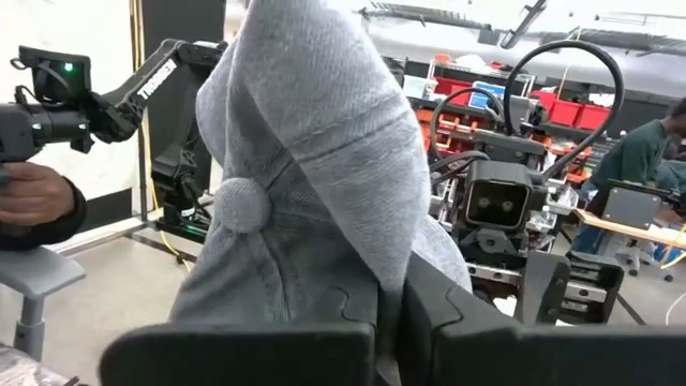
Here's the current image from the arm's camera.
Estimate how far pixel [624, 288] lies from the pom-pom at pixel [241, 204] in the physical scene. Roughly is fine.
11 feet
Estimate the camera's range to pixel [80, 305]. Roughly is fine.
6 feet
Which is at a greater distance from the camera, the pom-pom at pixel [241, 204] or pixel [105, 219]?
pixel [105, 219]
In three-dimensional space, how far apart are pixel [526, 204] and pixel [142, 315]? Roughly is fine.
7 feet
